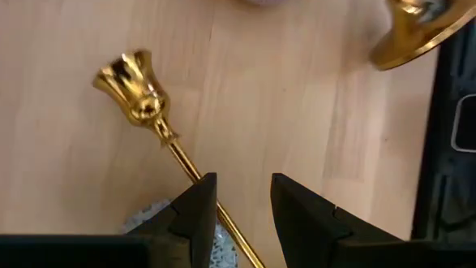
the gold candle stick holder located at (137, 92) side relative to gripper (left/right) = Left
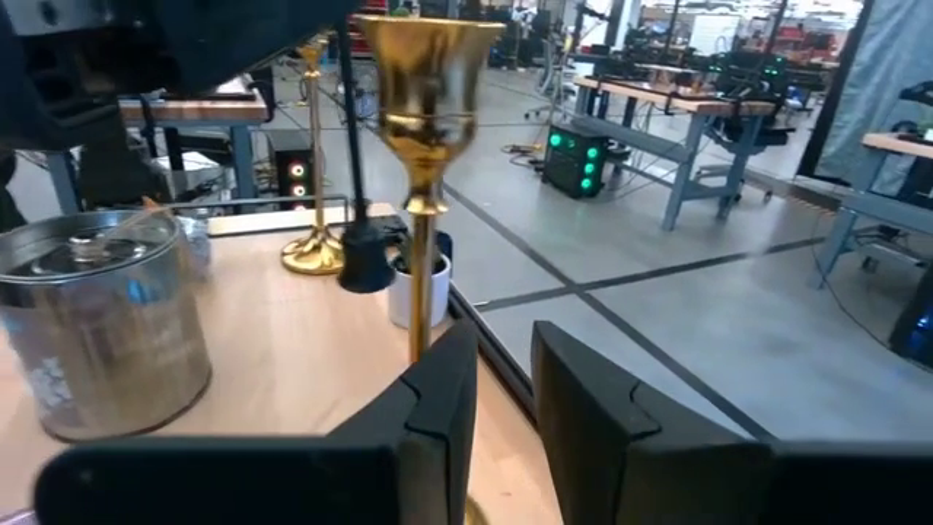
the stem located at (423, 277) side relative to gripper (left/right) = Left
